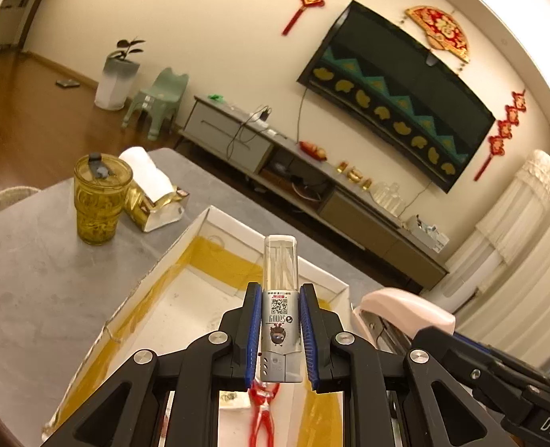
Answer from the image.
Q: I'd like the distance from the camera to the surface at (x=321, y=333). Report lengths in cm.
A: About 8.0 cm from the camera.
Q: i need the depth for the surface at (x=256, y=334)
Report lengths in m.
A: The depth is 0.088 m.
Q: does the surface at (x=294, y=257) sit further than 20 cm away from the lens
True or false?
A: false
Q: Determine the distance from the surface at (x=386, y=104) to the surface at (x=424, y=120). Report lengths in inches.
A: roughly 12.2 in
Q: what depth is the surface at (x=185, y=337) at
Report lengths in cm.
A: Close to 26.6 cm.
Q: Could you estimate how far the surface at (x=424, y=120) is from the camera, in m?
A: Approximately 1.424 m.
